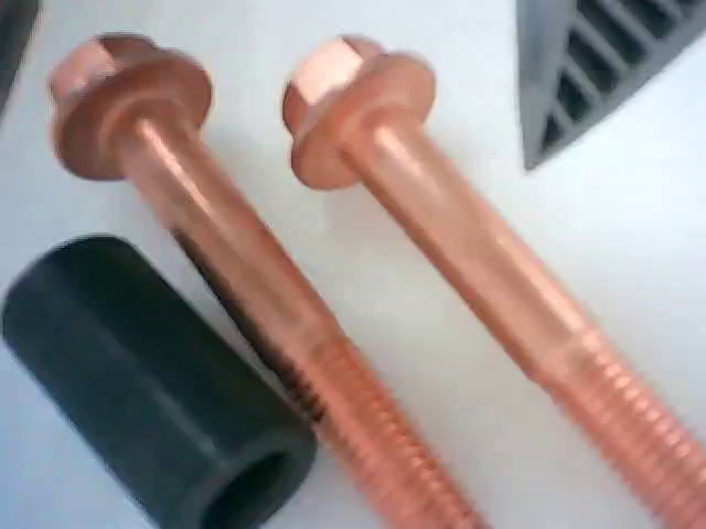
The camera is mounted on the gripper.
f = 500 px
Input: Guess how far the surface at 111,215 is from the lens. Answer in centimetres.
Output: ~14.2cm.
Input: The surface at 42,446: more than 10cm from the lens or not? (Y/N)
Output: Y.
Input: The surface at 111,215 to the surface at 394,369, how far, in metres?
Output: ~0.094m.
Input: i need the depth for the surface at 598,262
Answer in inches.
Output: ~5.5in.
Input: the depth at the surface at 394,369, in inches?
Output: ~6.1in.
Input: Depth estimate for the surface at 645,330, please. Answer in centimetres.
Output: ~14.8cm.
